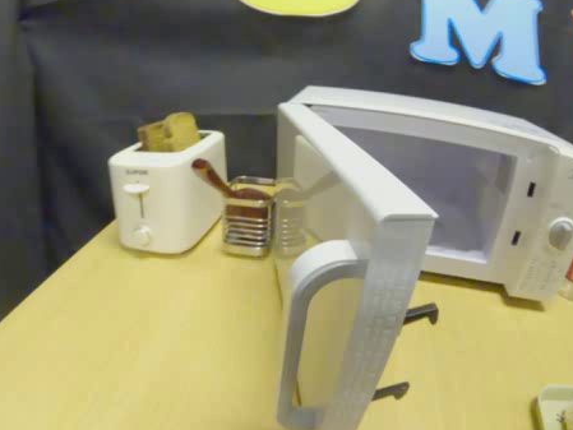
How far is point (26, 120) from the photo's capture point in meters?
0.83

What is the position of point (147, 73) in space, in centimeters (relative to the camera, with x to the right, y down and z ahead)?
(-30.3, -39.2, 87.1)

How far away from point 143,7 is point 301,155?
0.71 m

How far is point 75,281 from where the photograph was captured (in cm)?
52.8

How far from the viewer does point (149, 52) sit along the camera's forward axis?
84.8 centimetres

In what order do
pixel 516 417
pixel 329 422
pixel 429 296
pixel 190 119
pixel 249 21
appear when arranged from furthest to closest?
1. pixel 249 21
2. pixel 190 119
3. pixel 429 296
4. pixel 516 417
5. pixel 329 422

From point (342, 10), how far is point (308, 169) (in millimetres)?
681

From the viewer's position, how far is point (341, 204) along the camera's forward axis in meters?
0.27

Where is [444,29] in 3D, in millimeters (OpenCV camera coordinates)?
(402, -519, 839)

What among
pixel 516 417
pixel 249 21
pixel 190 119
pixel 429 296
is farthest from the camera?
pixel 249 21

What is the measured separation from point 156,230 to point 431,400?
46.4 cm

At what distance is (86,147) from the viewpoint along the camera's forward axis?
3.113 feet

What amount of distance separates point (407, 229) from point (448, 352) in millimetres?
334

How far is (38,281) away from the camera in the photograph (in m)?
0.90

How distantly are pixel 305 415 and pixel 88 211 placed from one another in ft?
3.18

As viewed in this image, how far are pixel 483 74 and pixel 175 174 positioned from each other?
0.81 metres

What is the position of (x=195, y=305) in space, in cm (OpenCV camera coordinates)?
(-11.6, 13.2, 50.3)

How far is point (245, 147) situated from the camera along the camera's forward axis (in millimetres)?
967

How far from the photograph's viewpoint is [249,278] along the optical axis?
0.58 meters

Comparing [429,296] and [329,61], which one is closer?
[429,296]

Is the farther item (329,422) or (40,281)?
(40,281)

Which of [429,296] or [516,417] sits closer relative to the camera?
[516,417]

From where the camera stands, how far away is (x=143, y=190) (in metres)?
0.56
